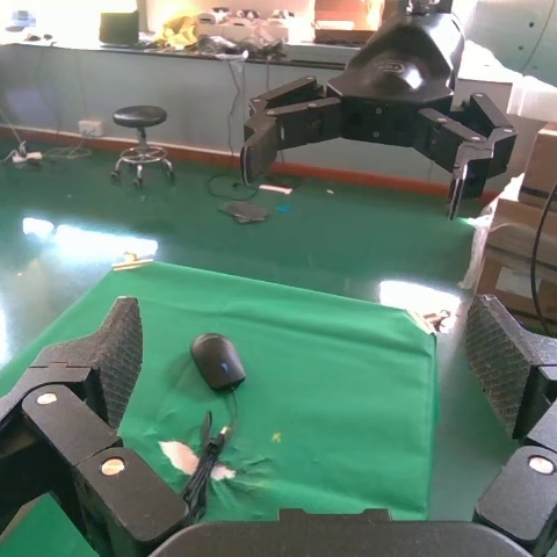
> 0.92 inches wide hole, the dark mouse pass or not
no
> Looking at this photo, what's the depth of the dark mouse (inches)? Roughly is fine. Reply in plain English.
28 inches.
